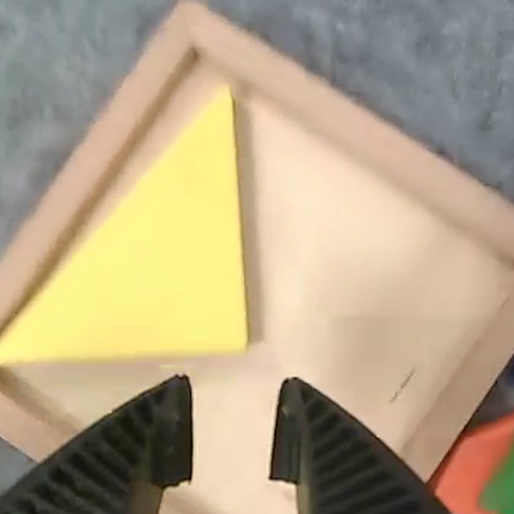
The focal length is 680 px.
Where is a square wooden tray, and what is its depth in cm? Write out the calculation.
Pixel: (398, 281)
Endpoints: (55, 182), (447, 450)
Size in pixels = √((447 − 55)² + (450 − 182)²) = 475 px
Actual size ≈ 12.6 cm
Depth = focal length × actual size / size in pixels = 680 × 12.6 / 475 = 18.0 cm
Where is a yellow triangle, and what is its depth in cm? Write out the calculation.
Pixel: (152, 285)
Endpoints: (103, 225), (240, 349)
Size in pixels = √((240 − 103)² + (349 − 225)²) = 185 px
Actual size ≈ 5.2 cm
Depth = focal length × actual size / size in pixels = 680 × 5.2 / 185 = 19.1 cm
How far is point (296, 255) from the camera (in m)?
0.18
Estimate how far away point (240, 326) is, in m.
0.18
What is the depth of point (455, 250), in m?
0.18
